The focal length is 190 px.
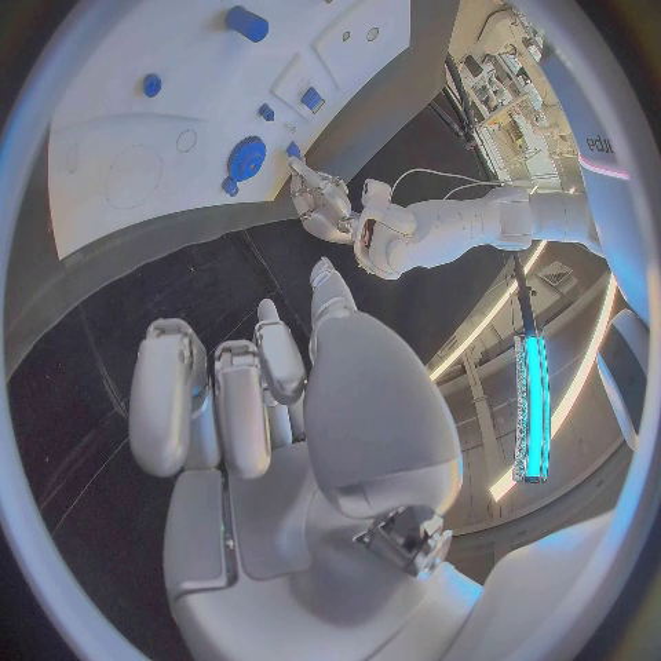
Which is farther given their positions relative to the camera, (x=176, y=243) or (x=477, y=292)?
(x=477, y=292)

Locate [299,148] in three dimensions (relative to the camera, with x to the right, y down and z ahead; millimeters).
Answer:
(-47, -280, 289)

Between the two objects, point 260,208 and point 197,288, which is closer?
point 260,208

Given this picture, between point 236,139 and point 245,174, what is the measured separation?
48 mm

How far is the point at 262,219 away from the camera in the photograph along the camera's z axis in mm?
430

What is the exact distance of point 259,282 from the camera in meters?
0.859

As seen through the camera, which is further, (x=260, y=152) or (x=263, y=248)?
(x=263, y=248)

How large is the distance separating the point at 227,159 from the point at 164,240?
5.33 inches

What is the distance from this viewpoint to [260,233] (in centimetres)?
83.0

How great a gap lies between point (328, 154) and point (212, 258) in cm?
58.9

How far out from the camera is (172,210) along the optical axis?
7.05 inches

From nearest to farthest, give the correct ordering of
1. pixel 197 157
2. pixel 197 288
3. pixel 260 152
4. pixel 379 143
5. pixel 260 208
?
pixel 197 157, pixel 260 152, pixel 260 208, pixel 379 143, pixel 197 288

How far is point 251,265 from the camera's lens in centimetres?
82.7

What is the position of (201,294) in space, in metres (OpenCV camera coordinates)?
(-0.512, -0.122, 0.674)

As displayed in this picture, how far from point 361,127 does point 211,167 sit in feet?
1.254

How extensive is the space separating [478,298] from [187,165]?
162.7 cm

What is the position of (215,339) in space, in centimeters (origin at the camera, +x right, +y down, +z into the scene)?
(-46.4, 3.1, 71.6)

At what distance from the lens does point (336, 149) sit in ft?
1.268

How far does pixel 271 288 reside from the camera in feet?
2.971

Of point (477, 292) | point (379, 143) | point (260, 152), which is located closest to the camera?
point (260, 152)

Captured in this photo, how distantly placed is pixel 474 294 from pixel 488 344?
2453 millimetres

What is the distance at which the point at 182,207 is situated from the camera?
0.191 m

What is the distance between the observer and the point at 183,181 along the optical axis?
0.529ft
